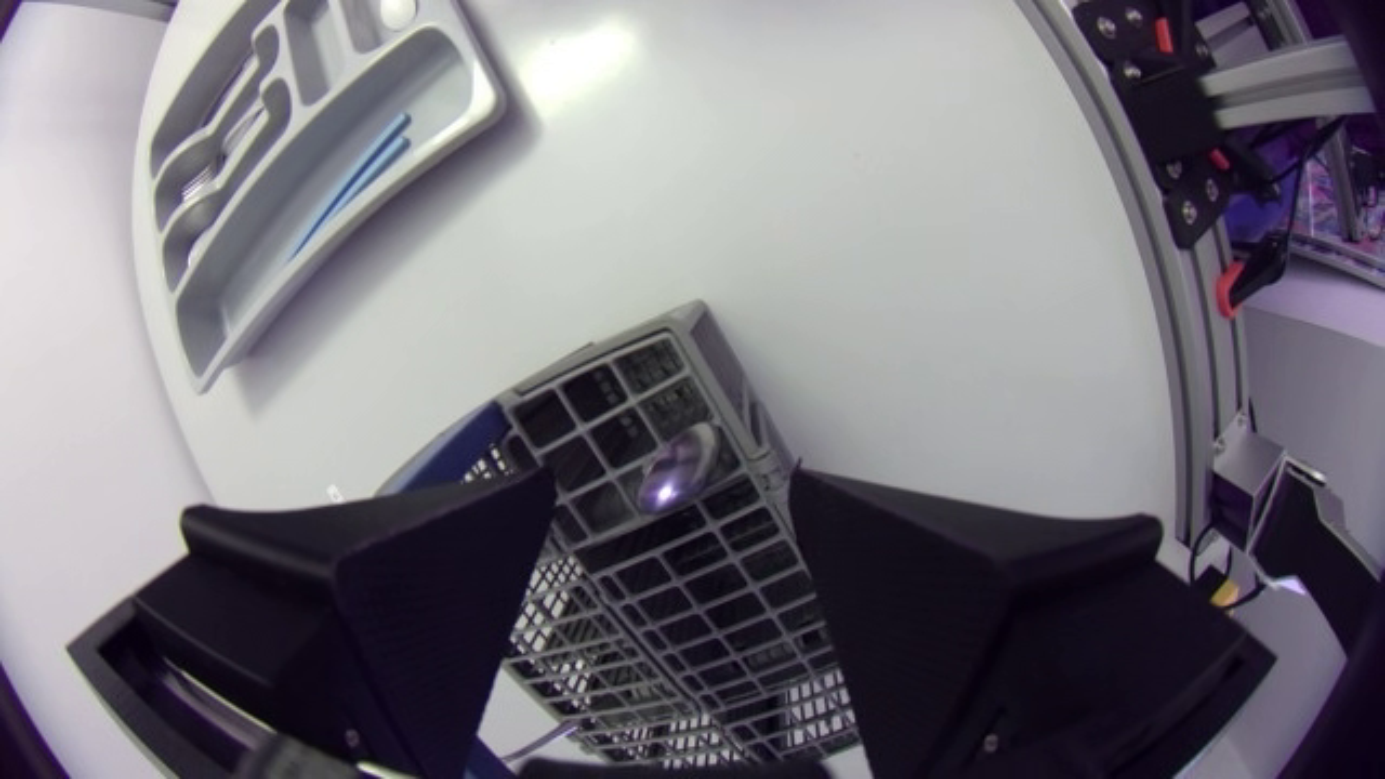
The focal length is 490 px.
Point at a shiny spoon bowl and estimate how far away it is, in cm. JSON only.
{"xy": [676, 459], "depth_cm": 13.5}
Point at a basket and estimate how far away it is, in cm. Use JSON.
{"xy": [691, 568], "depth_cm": 16.0}
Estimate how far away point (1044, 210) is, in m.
0.22
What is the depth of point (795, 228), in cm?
24.2
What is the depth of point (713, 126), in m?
0.24
